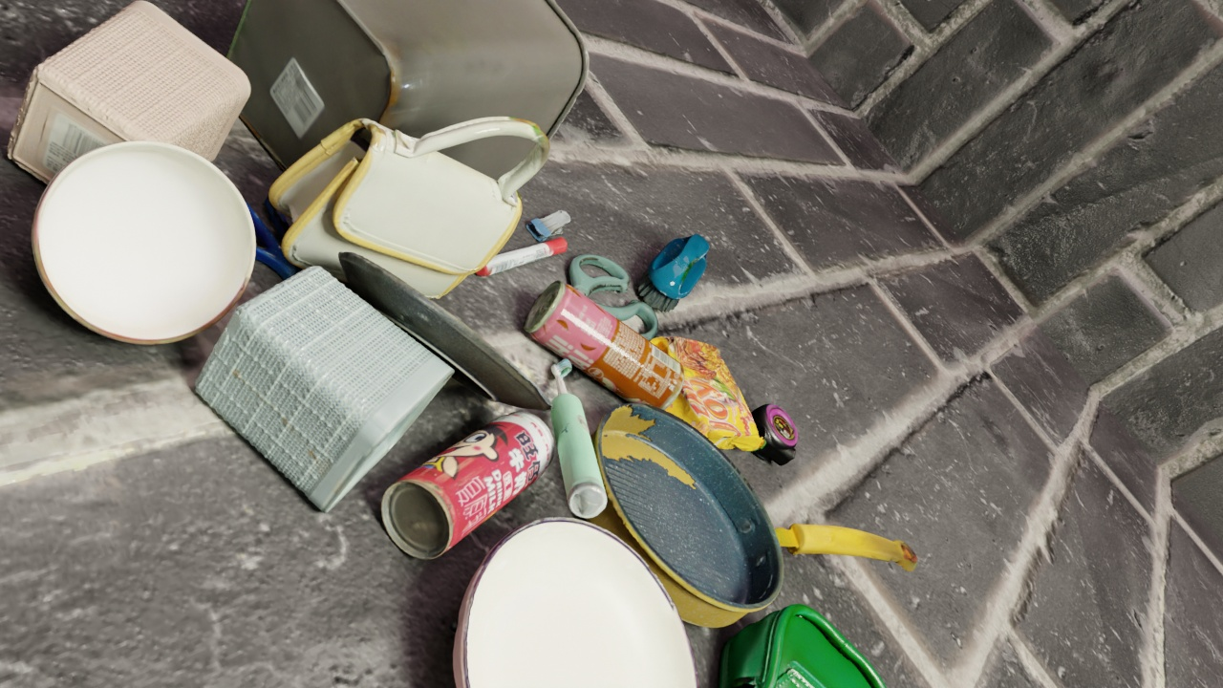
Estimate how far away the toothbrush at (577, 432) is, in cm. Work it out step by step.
Edges: (553, 364), (591, 518)
True size parallel to the image plane ≈ 12.1 cm
Apparent size = √((591 - 553)² + (518 - 364)²) = 159 px
Focal length ≈ 880 px
Depth = focal length · true size / apparent size = 880 · 12.1 / 159 = 67.0 cm
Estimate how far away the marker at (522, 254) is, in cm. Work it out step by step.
Edges: (477, 272), (567, 243)
True size parallel to the image plane ≈ 9.1 cm
Apparent size = √((567 - 477)² + (272 - 243)²) = 95 px
Depth = focal length · true size / apparent size = 880 · 9.1 / 95 = 84.3 cm
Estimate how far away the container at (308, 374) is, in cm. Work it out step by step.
Edges: (235, 310), (393, 446)
True size parallel to the image plane ≈ 12.6 cm
Apparent size = √((393 - 235)² + (446 - 310)²) = 208 px
Depth = focal length · true size / apparent size = 880 · 12.6 / 208 = 53.3 cm
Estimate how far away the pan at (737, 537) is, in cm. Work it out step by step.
Edges: (616, 408), (908, 569)
True size parallel to the image plane ≈ 28.4 cm
Apparent size = √((908 - 616)² + (569 - 408)²) = 333 px
Depth = focal length · true size / apparent size = 880 · 28.4 / 333 = 75.1 cm
